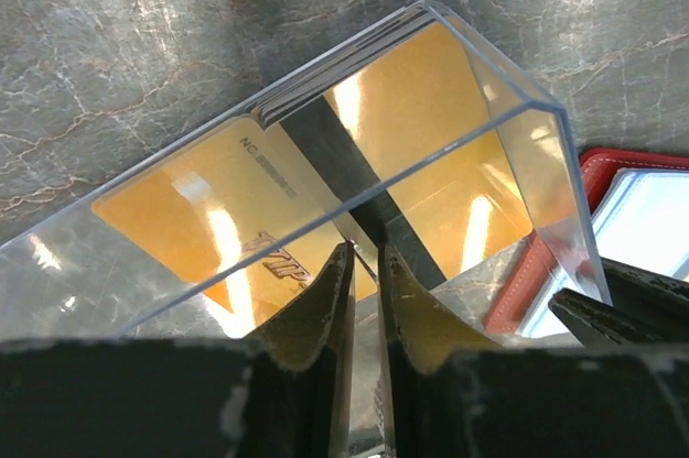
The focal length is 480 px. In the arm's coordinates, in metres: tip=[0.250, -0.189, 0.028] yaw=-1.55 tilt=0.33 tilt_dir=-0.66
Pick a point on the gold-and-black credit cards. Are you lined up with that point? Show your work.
Gold-and-black credit cards: at (196, 205)
Going straight down, the gripper lands at: (363, 240)
Offset right in the picture ≈ -0.049 m
Offset up in the picture ≈ 0.018 m
Picture right, in the arm's axes = (cos(yaw), sin(yaw)) = (cos(-1.55), sin(-1.55)) = (0.021, -1.000)
Picture up, in the arm's axes = (-sin(yaw), cos(yaw)) = (1.000, 0.021)
Move = offset right × picture right + offset up × picture up = -0.049 × (0.021, -1.000) + 0.018 × (1.000, 0.021) = (0.017, 0.049) m
New position = tip + move = (0.250, -0.189) + (0.017, 0.049) = (0.267, -0.140) m
Length of the move = √(0.017² + 0.049²) = 0.052 m
Lined up (within 0.02 m)? 0.052 ≥ 0.02, so no
